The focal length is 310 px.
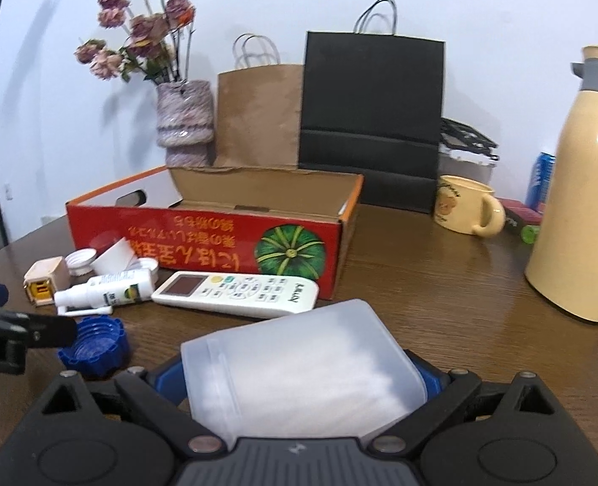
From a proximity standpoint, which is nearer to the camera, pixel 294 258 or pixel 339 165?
pixel 294 258

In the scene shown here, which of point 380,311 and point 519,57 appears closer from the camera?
point 380,311

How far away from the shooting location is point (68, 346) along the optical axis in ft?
0.459

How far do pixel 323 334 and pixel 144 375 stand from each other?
2.58 inches

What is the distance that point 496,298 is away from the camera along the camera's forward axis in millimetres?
274

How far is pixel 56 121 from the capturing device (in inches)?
32.65

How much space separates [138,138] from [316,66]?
0.552 m

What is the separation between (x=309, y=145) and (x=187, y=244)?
1.167 feet

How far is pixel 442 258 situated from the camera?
0.355 m

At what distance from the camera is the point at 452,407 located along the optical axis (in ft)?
0.209

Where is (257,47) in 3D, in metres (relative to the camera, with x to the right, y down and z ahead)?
(-0.093, -0.445, 0.607)

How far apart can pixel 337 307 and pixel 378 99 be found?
0.478 metres

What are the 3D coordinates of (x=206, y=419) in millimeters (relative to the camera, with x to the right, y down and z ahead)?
(-29, 53, 82)

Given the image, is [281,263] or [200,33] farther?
[200,33]

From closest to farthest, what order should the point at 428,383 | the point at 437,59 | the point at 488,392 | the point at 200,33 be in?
the point at 488,392 < the point at 428,383 < the point at 437,59 < the point at 200,33

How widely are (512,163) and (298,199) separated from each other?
48.2 centimetres

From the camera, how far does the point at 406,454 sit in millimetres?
49

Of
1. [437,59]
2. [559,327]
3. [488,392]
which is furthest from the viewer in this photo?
[437,59]

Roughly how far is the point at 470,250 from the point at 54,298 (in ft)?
1.592

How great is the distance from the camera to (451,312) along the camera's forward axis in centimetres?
25.0

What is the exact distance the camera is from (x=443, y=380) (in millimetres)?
88

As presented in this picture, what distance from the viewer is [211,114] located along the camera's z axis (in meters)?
0.644

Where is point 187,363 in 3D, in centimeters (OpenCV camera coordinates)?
(-4.0, 4.2, 10.0)
